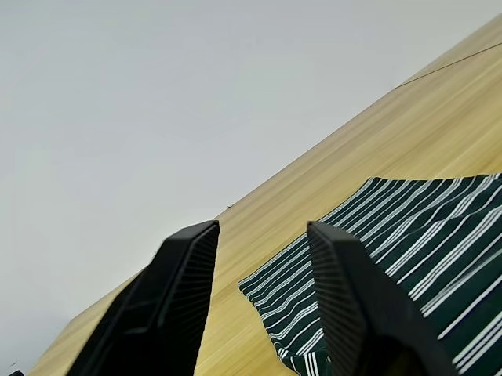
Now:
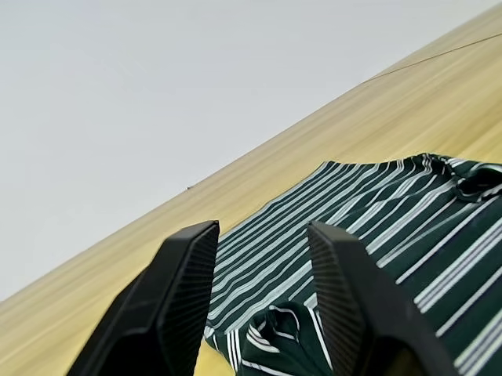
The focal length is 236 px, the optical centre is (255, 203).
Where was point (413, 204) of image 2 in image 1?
[476, 223]
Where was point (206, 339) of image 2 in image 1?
[282, 360]
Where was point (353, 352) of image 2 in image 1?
on the gripper
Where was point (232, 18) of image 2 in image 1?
[263, 46]
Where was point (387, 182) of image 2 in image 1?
[443, 200]
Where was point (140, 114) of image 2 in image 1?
[186, 144]
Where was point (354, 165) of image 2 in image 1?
[403, 181]
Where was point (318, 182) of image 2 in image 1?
[366, 199]
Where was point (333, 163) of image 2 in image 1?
[379, 179]
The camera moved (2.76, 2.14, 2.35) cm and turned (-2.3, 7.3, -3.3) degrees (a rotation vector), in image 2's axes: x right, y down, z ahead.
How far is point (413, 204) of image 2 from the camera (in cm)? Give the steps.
Same point in image 1: (476, 223)
Lens distortion: small
Without the rotation = (476, 223) rotated by (2.3, -7.3, 3.3) degrees = (424, 223)
Shift in y = 223 - 204 = 19 px
Pixels from centre = 223 - 203 = 20 px
Depth = (focal length · move down - pixels from centre · move ahead) / shift = (236 · 2.14 - 20 · 2.35) / 19 = (505.04 - 47) / 19 = 458.04 / 19 = 24.1 cm
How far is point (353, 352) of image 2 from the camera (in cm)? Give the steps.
Same point in image 1: it moves with the camera, so can't triangulate
Depth ≈ 5.8 cm
